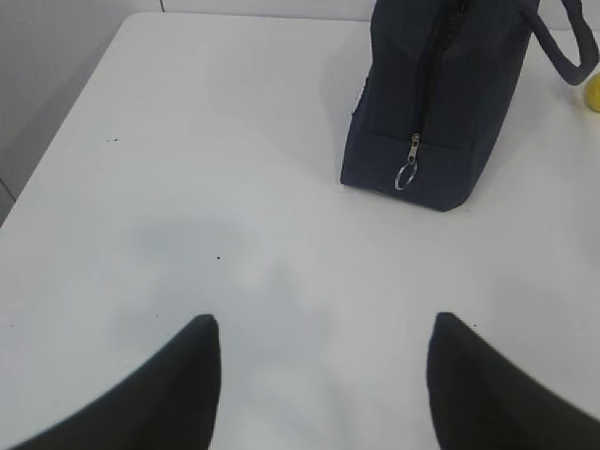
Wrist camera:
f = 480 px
Prompt: Left of the end effector or right of it, where's the zipper at (454, 17)?
Response: Confirmed: right.

Prompt: Estimate how much forward motion is left before the fingertips draw even with the bag at (430, 113).
Response: Still 24.4 centimetres.

Prompt: Operator question: is the bag at (430, 113) to the gripper's left in this view?
Response: nope

